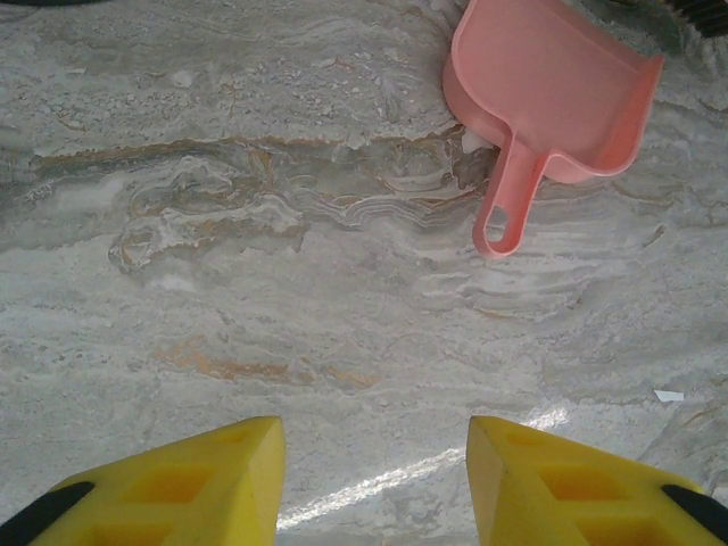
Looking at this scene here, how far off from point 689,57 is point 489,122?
7.69 inches

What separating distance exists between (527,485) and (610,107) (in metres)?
0.319

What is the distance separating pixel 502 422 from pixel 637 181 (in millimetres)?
297

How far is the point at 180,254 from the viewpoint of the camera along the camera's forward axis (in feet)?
0.800

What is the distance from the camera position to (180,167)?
0.810 ft

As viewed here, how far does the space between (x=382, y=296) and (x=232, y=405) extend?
0.341ft

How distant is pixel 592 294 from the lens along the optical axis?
0.298 meters

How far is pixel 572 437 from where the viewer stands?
287mm

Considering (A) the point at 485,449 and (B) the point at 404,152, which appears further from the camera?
(B) the point at 404,152

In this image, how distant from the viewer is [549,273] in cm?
29.2

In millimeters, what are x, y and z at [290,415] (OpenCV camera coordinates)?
(-44, 79, 249)

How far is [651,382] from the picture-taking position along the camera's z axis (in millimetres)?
302

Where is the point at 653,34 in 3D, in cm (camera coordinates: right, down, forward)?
(20.9, -17.6, 32.4)

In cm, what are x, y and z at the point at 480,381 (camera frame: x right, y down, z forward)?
(6.9, 6.7, 27.6)

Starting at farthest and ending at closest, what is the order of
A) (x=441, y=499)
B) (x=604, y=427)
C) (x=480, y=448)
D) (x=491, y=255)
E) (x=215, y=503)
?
(x=604, y=427) > (x=441, y=499) > (x=491, y=255) > (x=480, y=448) > (x=215, y=503)

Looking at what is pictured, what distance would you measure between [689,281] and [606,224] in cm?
7.8

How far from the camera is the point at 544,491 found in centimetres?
6.1

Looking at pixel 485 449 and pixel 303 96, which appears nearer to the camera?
pixel 485 449

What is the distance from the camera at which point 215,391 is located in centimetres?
24.2

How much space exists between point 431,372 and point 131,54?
250 millimetres

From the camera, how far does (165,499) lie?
69 mm

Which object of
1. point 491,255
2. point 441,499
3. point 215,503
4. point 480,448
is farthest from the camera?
point 441,499

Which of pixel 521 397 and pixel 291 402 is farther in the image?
pixel 521 397
